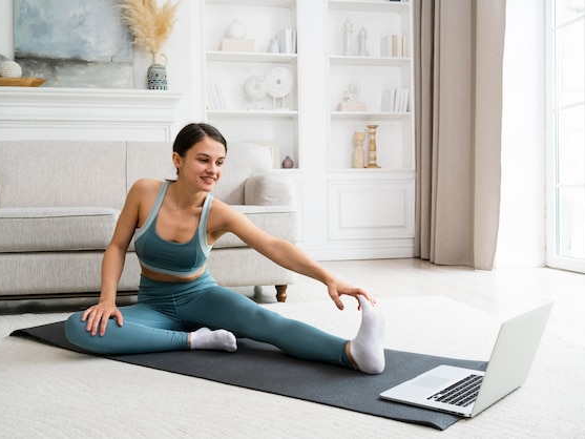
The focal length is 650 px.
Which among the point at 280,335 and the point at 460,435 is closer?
the point at 460,435

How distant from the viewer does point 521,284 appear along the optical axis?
3.40 metres

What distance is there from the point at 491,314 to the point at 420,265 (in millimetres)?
1882

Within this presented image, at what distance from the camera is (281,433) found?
1243 mm

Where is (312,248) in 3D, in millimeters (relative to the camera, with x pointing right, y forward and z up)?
(147, 4831, -213)

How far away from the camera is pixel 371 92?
5.12 metres

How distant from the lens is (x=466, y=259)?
435cm

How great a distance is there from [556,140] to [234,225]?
115 inches

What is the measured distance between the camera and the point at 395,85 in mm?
5149

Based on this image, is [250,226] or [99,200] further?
[99,200]

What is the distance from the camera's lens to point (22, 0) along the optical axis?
440 centimetres

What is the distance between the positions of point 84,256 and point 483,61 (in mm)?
2681

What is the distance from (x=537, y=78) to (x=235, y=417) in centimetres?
356

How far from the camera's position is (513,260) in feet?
13.6

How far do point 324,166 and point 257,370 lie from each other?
10.8 feet

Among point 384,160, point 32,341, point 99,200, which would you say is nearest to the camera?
point 32,341

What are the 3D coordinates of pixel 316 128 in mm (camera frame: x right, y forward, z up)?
(178, 4831, 670)

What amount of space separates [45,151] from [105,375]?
204cm

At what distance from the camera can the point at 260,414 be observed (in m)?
1.35

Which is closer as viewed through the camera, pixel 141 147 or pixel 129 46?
pixel 141 147

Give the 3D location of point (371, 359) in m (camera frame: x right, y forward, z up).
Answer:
(0.19, 1.58, -0.34)

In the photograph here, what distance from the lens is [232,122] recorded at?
193 inches

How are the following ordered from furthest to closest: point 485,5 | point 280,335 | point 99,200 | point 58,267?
1. point 485,5
2. point 99,200
3. point 58,267
4. point 280,335
